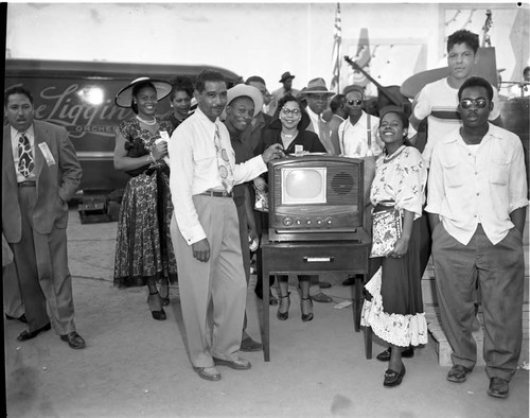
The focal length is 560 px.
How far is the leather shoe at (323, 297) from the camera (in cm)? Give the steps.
Edge pixels: (311, 298), (331, 298)
True size across the line of sight ≈ 18.7 cm
Apparent size = 331 - 311 = 20 px
Distance = focal length × true size / apparent size = 560 × 18.7 / 20 = 523.6 cm
